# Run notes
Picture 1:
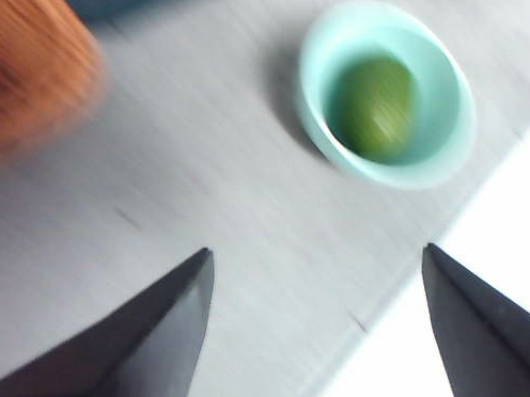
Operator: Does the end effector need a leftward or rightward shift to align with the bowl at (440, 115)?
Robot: right
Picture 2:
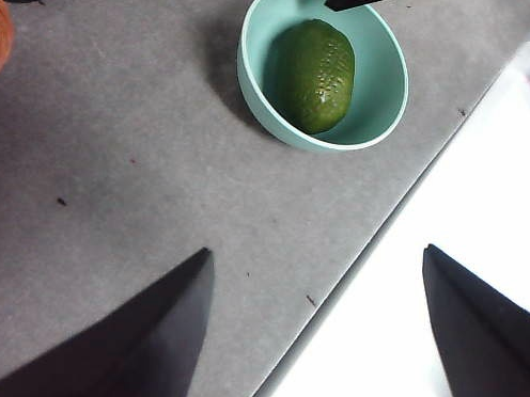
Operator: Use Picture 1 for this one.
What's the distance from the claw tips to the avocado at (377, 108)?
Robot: 8.0 in
